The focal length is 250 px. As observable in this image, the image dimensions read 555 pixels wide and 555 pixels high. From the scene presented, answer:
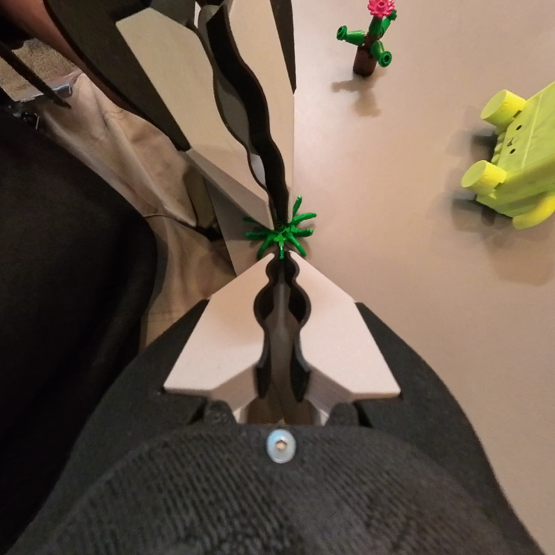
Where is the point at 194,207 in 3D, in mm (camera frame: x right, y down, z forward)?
(-88, -74, 265)

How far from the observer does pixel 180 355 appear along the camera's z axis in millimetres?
74

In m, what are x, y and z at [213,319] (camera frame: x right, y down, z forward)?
(-0.022, 0.015, 0.086)

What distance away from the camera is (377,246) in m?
0.156

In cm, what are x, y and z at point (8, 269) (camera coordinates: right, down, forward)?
(-13.0, -0.4, 12.3)

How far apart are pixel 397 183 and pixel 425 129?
0.147ft

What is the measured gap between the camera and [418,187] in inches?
6.29

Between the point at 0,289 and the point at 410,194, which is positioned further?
the point at 410,194

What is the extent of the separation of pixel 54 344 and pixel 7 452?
0.169 feet

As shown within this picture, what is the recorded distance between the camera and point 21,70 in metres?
0.160

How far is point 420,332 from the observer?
0.145 meters

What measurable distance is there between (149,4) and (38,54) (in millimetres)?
1533

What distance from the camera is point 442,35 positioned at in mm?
176

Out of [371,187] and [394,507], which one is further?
[371,187]

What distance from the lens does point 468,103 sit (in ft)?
0.546

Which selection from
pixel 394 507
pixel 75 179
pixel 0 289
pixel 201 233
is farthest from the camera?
pixel 201 233

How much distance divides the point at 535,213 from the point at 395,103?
11.2 centimetres

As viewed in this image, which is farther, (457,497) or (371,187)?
(371,187)

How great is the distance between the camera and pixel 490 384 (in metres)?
0.138

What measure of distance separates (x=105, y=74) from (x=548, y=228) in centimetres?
23.6

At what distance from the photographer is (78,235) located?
14.6cm

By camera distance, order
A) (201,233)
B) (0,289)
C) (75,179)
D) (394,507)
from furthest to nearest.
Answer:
(201,233), (75,179), (0,289), (394,507)

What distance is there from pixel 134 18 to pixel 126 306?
0.146m
